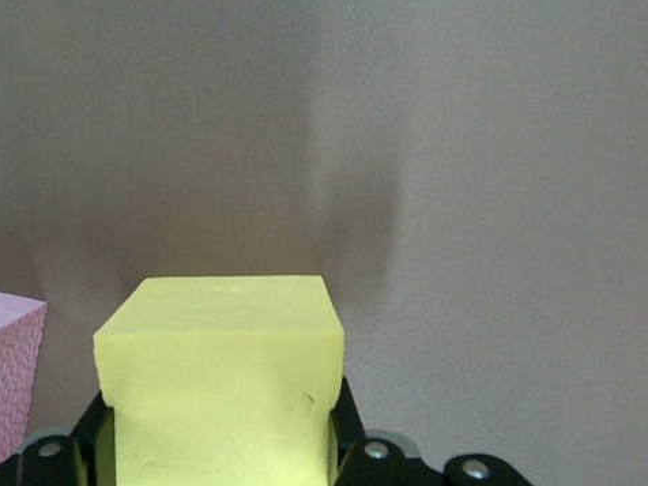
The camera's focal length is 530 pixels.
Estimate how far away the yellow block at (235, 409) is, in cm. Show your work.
Actual size ~ 5.5 cm
Endpoints: (115, 409), (330, 409)
Apparent size = 330 - 115 = 215 px
Depth = focal length * actual size / apparent size = 530 * 5.5 / 215 = 13.6 cm
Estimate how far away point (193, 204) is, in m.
0.183
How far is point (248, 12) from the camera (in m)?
0.174
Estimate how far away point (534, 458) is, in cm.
19.2
